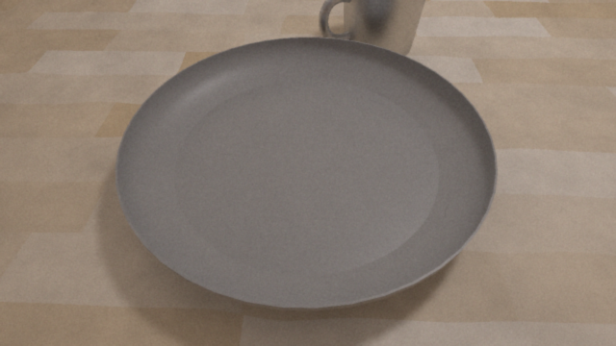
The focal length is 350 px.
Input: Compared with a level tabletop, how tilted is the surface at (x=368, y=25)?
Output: 87°
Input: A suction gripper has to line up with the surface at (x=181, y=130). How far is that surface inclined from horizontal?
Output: 24°
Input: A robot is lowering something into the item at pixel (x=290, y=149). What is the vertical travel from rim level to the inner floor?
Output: 2.8 centimeters
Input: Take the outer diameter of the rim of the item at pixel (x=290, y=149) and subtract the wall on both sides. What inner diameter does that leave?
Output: 25.9 centimeters
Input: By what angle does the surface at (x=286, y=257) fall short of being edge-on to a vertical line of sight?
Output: 90°
